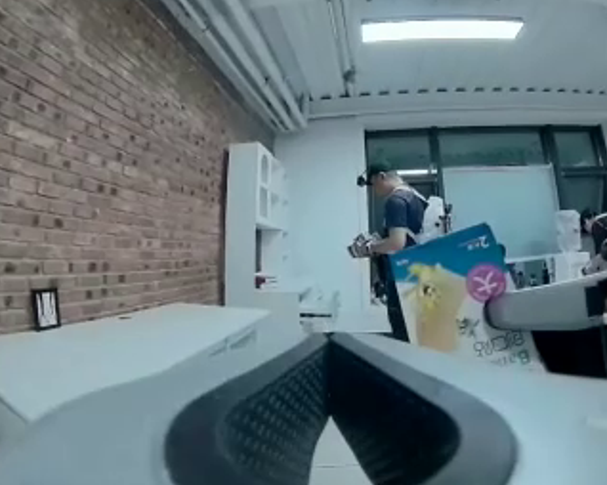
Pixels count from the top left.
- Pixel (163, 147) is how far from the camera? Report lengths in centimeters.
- 156.8 centimeters
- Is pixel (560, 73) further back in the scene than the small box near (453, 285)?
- Yes
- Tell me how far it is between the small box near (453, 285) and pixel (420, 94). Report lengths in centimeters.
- 361.4 centimeters
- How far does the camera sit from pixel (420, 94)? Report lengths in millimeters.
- 3037 millimeters
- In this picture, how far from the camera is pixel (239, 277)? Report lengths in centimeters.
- 218.7 centimeters
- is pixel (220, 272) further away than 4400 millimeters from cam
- No
